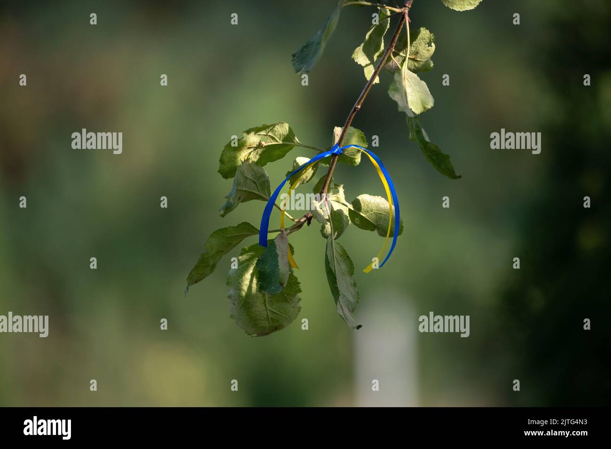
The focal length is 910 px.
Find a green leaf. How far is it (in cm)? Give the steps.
Position in the image: (341, 281)
Opposite edges: (329, 237), (352, 327)
Size in the image = √((352 - 329)² + (327 - 237)²) = 93 px
Actual size ≈ 7.1 cm
Depth = focal length × actual size / size in the image = 910 × 7.1 / 93 = 69.5 cm
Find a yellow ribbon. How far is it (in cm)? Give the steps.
Position in the image: (390, 211)
Opposite edges: (280, 221), (392, 203)
Size in the image = √((392 - 280)² + (221 - 203)²) = 113 px
Actual size ≈ 8.6 cm
Depth = focal length × actual size / size in the image = 910 × 8.6 / 113 = 69.3 cm
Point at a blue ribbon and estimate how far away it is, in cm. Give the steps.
Position in the image: (319, 158)
Opposite edges: (265, 205), (393, 187)
Size in the image = √((393 - 265)² + (205 - 187)²) = 129 px
Actual size ≈ 9.6 cm
Depth = focal length × actual size / size in the image = 910 × 9.6 / 129 = 67.7 cm
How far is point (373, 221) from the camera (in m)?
0.740
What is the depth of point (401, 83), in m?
0.672
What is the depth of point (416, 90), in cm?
67.7
